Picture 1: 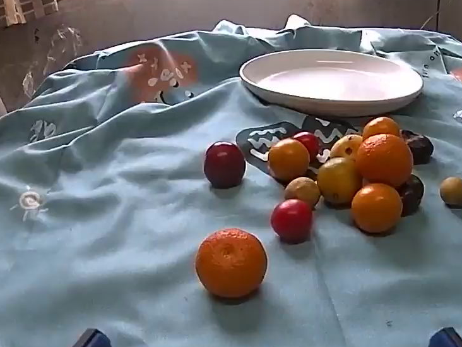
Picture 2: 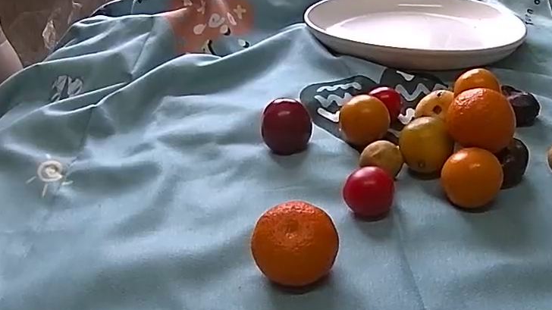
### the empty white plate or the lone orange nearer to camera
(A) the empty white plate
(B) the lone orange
(B)

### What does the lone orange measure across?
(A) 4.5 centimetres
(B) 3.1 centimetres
(A)

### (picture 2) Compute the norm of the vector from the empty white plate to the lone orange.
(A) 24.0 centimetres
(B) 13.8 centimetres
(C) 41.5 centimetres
(C)

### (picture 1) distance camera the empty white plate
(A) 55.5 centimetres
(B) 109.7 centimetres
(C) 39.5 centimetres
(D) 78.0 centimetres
(A)

